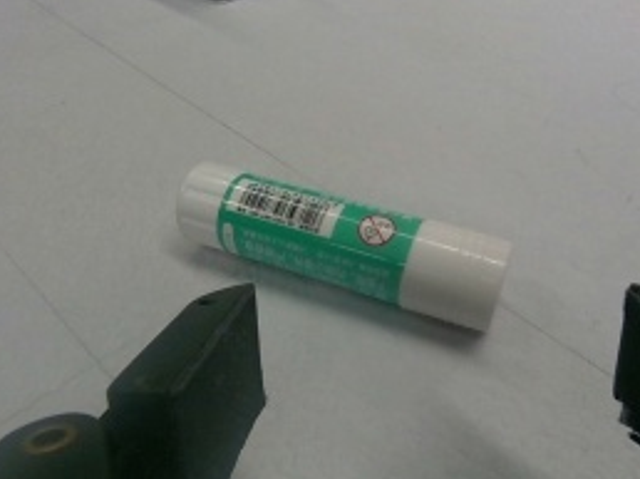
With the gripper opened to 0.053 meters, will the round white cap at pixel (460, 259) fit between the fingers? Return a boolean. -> true
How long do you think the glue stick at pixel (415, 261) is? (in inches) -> I'd say 4 inches.
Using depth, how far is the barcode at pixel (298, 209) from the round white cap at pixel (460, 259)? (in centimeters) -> It comes to 5 centimeters.
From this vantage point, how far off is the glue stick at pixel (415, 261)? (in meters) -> That's 0.14 meters.
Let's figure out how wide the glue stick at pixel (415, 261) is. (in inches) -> Just about 1 inch.
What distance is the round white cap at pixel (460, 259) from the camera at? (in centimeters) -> It's about 14 centimeters away.
